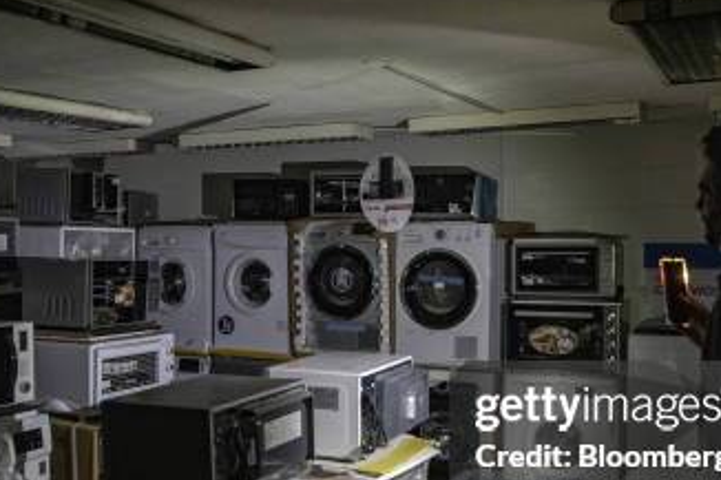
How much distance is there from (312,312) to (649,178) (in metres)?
2.52

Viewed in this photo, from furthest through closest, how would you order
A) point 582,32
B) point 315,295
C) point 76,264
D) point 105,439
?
point 315,295, point 76,264, point 582,32, point 105,439

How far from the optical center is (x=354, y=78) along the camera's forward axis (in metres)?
4.66

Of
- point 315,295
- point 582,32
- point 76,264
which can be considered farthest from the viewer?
point 315,295

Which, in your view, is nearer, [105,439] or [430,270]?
[105,439]

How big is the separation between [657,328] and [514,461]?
1235 mm

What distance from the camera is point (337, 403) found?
3.38m

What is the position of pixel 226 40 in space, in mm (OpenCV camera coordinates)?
(-551, -815, 3628)

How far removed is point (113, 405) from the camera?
261 cm

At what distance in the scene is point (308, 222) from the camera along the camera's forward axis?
598 cm

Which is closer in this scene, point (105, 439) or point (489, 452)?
point (105, 439)

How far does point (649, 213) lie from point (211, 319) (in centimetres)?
319

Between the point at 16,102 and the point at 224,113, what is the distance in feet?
4.55

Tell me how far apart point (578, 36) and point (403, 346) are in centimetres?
259

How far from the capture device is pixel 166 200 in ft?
26.5

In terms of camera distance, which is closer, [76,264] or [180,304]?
[76,264]

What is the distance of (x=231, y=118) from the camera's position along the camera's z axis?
6.17 m

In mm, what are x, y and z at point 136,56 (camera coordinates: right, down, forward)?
(-1029, -838, 4026)

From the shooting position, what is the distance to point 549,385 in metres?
5.48

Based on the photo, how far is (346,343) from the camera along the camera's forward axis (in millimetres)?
5968

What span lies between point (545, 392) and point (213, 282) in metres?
2.45

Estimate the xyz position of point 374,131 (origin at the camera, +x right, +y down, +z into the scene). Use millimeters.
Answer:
(110, -856, 7024)

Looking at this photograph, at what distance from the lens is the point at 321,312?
6045 mm
